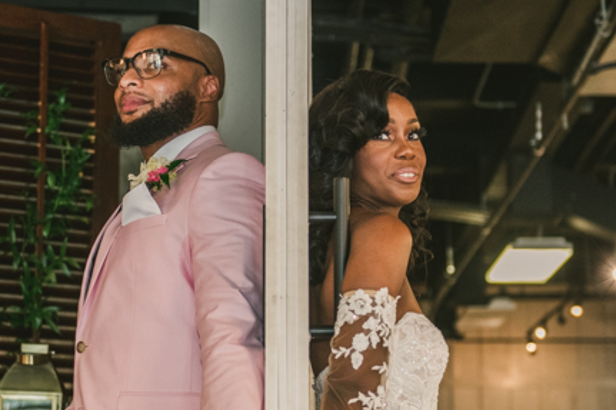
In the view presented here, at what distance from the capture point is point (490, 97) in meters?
7.82

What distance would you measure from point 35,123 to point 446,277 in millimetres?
7780

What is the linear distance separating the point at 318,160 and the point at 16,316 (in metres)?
1.74

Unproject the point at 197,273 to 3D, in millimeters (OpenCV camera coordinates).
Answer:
(-201, 126, 2005)

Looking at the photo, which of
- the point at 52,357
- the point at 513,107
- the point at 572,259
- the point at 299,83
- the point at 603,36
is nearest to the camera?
the point at 299,83

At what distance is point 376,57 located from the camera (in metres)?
6.37

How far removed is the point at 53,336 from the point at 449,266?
23.5 ft

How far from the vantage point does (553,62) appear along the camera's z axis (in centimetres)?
609

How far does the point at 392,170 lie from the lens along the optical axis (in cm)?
226

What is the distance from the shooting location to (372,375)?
6.44 feet

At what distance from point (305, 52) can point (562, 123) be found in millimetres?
4786

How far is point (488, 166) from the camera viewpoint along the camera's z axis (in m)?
8.77

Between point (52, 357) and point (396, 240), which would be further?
point (52, 357)

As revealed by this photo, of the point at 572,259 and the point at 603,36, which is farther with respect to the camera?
the point at 572,259

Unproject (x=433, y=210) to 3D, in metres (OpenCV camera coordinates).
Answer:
(1.05, 0.05, 9.28)

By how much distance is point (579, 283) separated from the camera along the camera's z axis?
13.1m

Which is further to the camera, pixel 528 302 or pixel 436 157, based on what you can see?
pixel 528 302

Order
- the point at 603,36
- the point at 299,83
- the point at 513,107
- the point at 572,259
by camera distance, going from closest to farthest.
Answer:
the point at 299,83
the point at 603,36
the point at 513,107
the point at 572,259

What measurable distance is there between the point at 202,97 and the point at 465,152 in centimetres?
666

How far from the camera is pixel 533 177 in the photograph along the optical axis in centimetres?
946

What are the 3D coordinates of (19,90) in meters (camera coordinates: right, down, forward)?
(-1.03, -0.41, 3.89)

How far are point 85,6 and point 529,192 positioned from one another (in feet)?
17.5

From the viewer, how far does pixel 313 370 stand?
7.44 ft
